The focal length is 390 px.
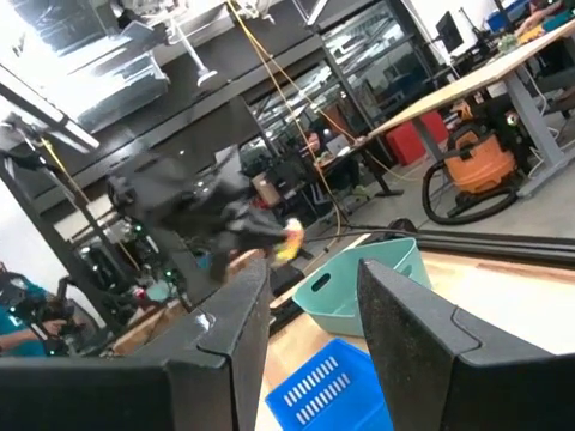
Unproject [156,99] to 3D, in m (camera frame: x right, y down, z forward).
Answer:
(-1.503, -1.324, 4.448)

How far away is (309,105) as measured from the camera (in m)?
4.723

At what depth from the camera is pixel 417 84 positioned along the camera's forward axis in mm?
4923

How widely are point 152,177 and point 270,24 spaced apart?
4763 millimetres

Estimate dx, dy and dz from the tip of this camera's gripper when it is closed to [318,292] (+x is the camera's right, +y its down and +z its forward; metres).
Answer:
(0.042, 0.114, 0.560)

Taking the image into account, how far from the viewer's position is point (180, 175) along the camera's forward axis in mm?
487

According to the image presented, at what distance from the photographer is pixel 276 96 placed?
4663mm

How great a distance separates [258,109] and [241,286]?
473.7cm

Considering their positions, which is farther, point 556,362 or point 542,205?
point 542,205

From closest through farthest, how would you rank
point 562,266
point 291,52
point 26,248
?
point 562,266 → point 26,248 → point 291,52

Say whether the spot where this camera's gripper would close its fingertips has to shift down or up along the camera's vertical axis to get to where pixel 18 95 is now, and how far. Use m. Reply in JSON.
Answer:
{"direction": "up", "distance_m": 0.793}

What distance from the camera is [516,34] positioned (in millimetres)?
2926

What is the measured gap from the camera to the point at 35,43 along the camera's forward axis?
2.817 metres

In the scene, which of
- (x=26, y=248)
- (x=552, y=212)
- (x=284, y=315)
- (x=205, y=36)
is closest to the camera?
(x=284, y=315)

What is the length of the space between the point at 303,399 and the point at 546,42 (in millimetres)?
2648

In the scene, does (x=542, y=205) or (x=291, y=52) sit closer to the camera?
(x=542, y=205)

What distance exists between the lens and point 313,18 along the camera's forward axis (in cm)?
456.0

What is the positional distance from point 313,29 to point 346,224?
2425 mm

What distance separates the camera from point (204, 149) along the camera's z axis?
179.25 inches

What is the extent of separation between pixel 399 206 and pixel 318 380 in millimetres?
3661

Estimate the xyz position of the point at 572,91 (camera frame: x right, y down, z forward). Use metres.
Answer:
(2.120, -0.923, 2.887)

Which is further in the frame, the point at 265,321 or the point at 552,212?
the point at 552,212

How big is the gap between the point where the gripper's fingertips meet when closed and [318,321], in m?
0.528

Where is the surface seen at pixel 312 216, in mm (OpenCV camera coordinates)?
(281, 6, 4515)

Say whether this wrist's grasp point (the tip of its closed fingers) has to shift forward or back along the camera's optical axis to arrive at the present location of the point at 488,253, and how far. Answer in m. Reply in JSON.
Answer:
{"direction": "forward", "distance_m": 0.446}

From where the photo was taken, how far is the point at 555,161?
8.637ft

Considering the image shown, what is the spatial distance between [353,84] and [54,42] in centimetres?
322.6
